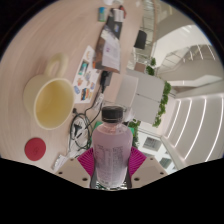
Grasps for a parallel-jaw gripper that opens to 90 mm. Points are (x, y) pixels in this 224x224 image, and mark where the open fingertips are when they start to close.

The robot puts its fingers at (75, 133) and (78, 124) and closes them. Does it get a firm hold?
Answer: No

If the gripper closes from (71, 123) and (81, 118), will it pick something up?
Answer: No

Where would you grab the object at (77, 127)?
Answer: [[71, 132], [82, 123]]

